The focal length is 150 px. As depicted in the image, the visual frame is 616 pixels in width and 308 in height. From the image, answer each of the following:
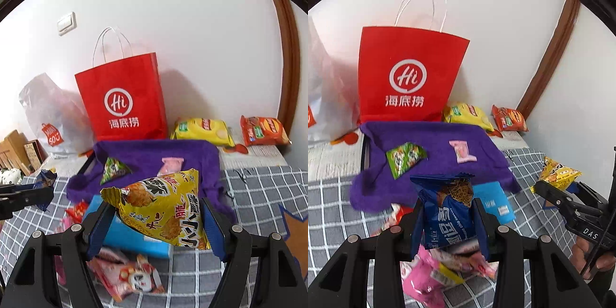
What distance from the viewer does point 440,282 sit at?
0.130 m

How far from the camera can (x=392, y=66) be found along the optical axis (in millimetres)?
242

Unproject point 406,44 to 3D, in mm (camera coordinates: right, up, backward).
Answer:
(-103, 226, -218)

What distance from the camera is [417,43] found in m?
0.225

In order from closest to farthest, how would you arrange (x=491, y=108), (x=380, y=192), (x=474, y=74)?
1. (x=380, y=192)
2. (x=474, y=74)
3. (x=491, y=108)

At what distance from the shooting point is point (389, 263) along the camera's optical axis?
0.138 feet

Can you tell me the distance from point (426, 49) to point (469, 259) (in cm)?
39.5

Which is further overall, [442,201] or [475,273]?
[475,273]

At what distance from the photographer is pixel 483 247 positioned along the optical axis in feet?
0.226

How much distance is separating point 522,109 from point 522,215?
558 millimetres

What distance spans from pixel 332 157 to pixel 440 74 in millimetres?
319

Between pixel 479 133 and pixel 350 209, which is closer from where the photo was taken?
pixel 350 209

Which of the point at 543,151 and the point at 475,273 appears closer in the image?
the point at 475,273

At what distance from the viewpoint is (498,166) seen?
0.368 m

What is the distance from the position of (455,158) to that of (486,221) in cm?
28.7

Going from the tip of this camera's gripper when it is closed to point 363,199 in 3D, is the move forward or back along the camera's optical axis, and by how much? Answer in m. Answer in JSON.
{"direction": "forward", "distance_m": 0.057}

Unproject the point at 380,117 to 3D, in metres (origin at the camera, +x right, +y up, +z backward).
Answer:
(-0.205, 0.096, -0.320)

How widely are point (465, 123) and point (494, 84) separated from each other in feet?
0.836

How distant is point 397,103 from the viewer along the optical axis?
1.041ft

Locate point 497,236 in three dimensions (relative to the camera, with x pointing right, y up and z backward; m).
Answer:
(0.020, -0.044, -0.068)

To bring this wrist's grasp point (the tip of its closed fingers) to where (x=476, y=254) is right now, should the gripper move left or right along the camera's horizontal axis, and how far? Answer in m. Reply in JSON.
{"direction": "right", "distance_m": 0.039}

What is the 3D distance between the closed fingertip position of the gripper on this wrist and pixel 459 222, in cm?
3.1

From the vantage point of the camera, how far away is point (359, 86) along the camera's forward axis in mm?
237

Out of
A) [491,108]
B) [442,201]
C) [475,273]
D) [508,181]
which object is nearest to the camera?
[442,201]

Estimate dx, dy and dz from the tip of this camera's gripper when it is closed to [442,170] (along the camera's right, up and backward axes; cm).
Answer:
(-3.2, 0.8, -19.7)

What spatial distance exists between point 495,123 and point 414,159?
0.428 metres

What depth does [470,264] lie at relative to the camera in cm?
17.8
